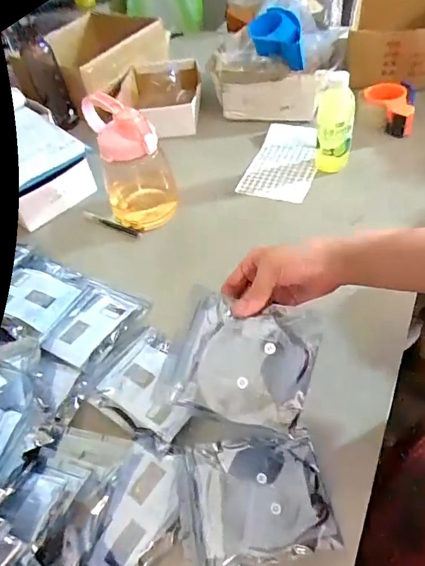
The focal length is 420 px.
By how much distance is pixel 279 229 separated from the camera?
753 millimetres

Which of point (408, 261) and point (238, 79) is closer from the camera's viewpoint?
point (408, 261)

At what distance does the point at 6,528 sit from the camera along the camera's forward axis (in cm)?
37.1

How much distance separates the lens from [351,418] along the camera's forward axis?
48.1 centimetres

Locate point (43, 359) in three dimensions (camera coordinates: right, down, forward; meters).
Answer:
(-0.219, 0.100, 0.549)

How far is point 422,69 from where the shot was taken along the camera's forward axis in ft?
2.980

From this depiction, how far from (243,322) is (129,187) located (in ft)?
1.326

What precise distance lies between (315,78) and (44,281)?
0.646 m

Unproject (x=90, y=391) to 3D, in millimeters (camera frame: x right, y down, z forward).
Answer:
(-152, 136, 527)

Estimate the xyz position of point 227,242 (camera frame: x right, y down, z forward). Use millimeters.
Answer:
(26, -72, 751)

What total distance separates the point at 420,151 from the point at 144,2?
1.185 m

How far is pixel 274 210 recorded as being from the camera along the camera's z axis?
2.472ft

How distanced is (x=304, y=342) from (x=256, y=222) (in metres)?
0.404

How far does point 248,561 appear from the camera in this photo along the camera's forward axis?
391mm

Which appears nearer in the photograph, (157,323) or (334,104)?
(157,323)

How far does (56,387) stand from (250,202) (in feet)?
1.463

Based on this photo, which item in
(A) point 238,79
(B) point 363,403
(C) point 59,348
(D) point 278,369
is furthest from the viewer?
(A) point 238,79

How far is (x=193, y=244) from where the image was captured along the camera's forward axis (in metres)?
0.745

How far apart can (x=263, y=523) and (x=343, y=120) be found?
601 millimetres

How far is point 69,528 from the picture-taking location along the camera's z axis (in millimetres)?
420

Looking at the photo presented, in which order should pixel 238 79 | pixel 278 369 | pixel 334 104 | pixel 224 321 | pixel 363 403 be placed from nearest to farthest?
pixel 278 369
pixel 224 321
pixel 363 403
pixel 334 104
pixel 238 79

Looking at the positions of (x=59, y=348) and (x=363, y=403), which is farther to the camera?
(x=59, y=348)

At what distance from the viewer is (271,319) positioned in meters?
0.407
